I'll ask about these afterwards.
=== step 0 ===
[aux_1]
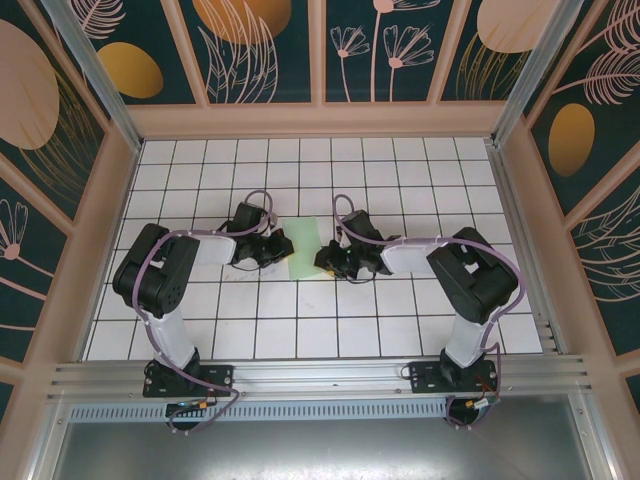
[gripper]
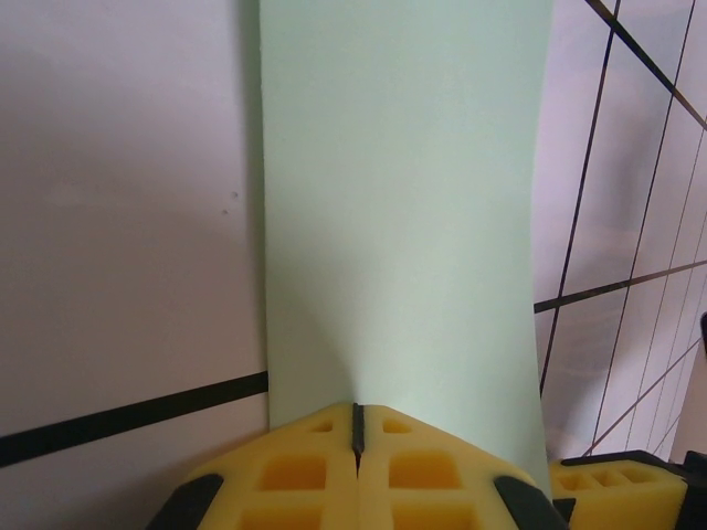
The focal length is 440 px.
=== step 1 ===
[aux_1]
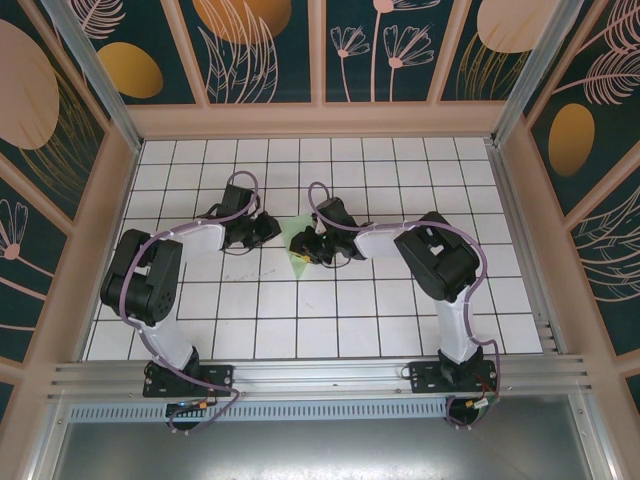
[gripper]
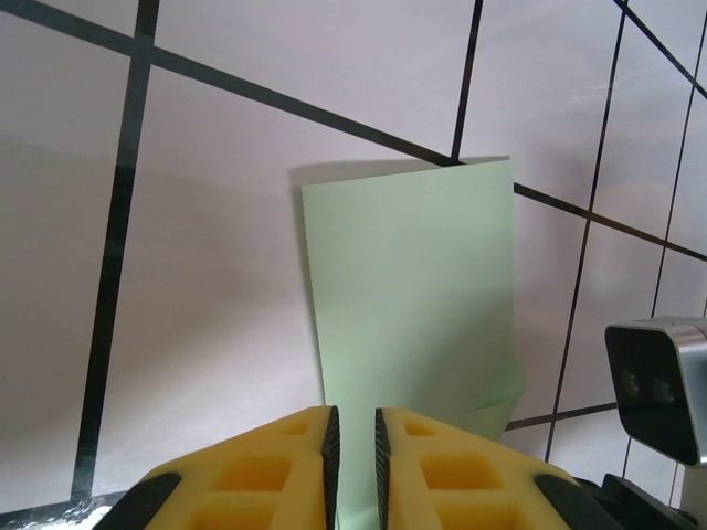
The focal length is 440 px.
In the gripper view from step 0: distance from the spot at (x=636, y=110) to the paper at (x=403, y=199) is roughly 15.6 centimetres
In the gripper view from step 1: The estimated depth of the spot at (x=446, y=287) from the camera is 15.6 centimetres.
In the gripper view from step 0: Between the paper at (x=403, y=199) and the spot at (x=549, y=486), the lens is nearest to the paper at (x=403, y=199).
